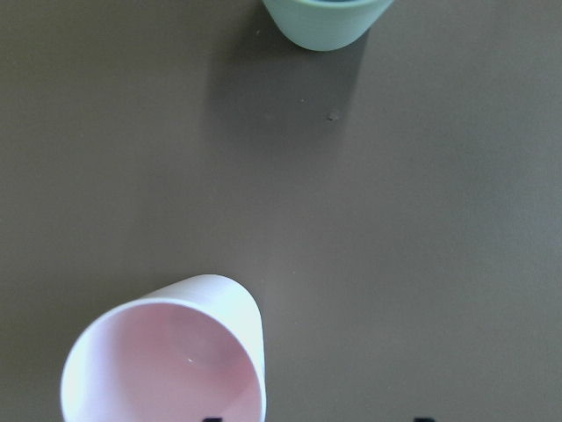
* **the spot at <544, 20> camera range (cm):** 21
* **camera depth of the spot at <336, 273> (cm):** 23
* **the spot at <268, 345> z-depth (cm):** 23
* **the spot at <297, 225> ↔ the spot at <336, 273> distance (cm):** 3
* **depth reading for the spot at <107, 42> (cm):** 22
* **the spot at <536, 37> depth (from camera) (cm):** 21
